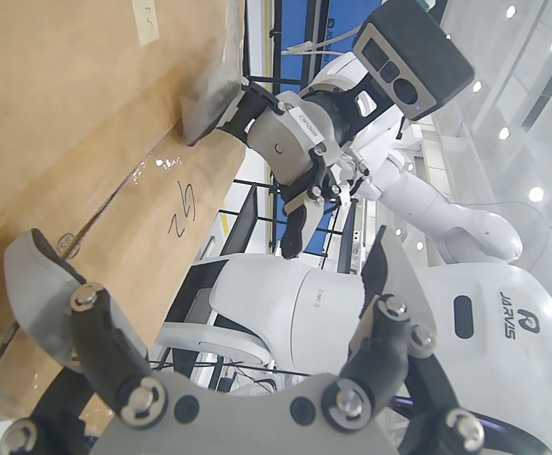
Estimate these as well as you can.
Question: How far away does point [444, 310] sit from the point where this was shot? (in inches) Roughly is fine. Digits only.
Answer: 18

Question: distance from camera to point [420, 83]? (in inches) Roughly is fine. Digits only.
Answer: 6

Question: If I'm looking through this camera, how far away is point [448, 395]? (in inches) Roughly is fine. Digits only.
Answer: 3

